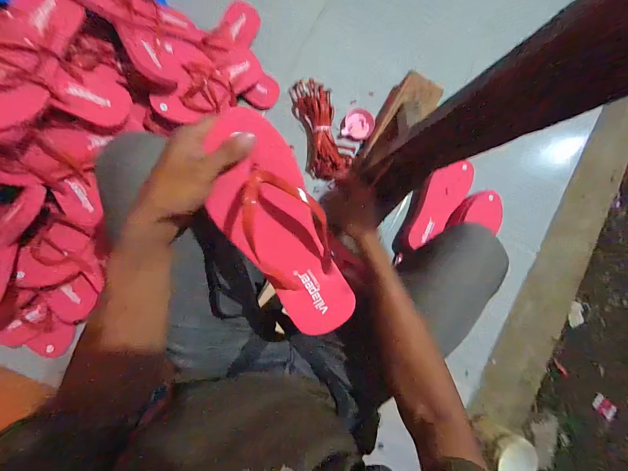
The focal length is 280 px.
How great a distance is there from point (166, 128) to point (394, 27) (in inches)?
21.23

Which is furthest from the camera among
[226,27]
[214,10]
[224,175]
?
[214,10]

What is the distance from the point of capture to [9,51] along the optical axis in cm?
35.6

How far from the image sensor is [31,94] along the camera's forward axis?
37.0 centimetres

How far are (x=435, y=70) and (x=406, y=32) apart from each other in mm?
106

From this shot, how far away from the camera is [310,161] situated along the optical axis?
0.66 meters

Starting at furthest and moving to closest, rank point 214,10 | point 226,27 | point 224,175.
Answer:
1. point 214,10
2. point 226,27
3. point 224,175

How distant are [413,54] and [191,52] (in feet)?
1.56

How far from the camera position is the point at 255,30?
0.62 meters

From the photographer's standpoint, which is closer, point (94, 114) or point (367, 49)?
point (94, 114)

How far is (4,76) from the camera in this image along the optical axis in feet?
1.15

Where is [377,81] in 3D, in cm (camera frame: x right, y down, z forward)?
(15.6, -37.9, 68.0)

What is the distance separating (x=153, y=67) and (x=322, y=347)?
544 mm

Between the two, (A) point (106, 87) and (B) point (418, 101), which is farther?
(B) point (418, 101)

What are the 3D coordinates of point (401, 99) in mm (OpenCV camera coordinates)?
(198, -308, 624)

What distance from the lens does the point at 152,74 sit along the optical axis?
46.9 cm

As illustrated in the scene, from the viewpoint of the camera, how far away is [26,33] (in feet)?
1.23

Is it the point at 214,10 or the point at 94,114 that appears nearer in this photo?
the point at 94,114

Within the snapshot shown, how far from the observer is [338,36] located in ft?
2.15

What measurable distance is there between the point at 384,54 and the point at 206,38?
0.40 m

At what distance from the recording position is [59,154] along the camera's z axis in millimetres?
421

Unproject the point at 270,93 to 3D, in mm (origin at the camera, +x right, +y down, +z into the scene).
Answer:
(-101, -328, 639)

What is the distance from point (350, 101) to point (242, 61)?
0.27 meters
